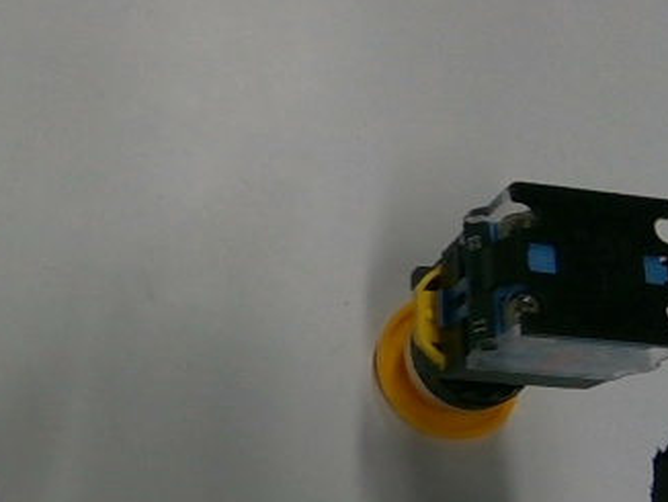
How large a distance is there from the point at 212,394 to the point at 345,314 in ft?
0.137

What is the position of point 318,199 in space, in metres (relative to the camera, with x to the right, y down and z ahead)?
(-0.005, -0.014, 0.231)

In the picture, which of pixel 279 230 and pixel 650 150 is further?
pixel 650 150

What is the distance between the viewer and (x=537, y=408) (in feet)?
0.713

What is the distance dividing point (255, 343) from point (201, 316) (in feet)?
0.050

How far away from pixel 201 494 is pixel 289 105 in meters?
0.116

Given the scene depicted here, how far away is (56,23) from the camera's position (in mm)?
237

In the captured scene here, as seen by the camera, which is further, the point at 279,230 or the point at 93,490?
the point at 279,230

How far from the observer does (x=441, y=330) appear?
0.170 m

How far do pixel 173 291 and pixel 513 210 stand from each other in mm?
93

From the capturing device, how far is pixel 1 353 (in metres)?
0.190

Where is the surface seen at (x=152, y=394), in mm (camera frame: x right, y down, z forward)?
(-44, 35, 195)

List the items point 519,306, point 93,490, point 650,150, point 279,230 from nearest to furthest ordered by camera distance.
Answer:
1. point 519,306
2. point 93,490
3. point 279,230
4. point 650,150

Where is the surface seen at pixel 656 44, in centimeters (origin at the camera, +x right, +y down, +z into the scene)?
(10.5, -6.8, 28.8)

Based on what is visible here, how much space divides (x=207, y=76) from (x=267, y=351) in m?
0.086

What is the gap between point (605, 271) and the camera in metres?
0.149

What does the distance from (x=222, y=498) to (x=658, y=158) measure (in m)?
0.171

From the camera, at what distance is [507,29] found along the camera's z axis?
276 millimetres

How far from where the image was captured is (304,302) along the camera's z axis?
0.216 metres

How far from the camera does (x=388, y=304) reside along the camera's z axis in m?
0.221

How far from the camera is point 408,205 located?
0.777ft

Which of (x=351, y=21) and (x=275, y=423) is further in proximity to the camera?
(x=351, y=21)

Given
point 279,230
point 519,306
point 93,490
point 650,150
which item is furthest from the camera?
point 650,150
